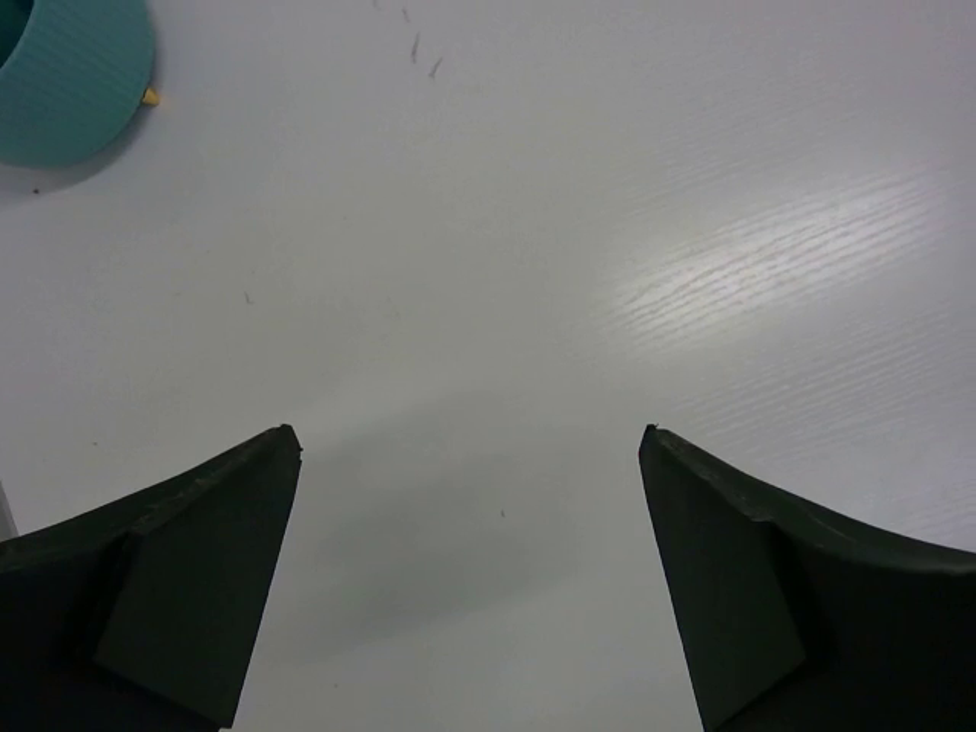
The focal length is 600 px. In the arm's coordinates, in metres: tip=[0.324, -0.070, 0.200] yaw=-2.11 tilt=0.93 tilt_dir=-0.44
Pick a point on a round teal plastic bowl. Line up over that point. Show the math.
Round teal plastic bowl: pixel (77, 72)
Spot straight below the gripper: (527, 417)
Error right in the image ≈ -0.220 m
Error up in the image ≈ 0.179 m
Image right, in the arm's axes = (cos(yaw), sin(yaw)) = (cos(-2.11), sin(-2.11)) = (-0.513, -0.858)
Image up, in the arm's axes = (-sin(yaw), cos(yaw)) = (0.858, -0.513)
Move = error right · image right + error up · image up = -0.220 · (-0.513, -0.858) + 0.179 · (0.858, -0.513) = (0.266, 0.097) m
New position = tip + move = (0.324, -0.070) + (0.266, 0.097) = (0.590, 0.027) m
Length of the move = √(0.266² + 0.097²) = 0.283 m
Already lined up (within 0.02 m)? 0.283 ≥ 0.02, so no
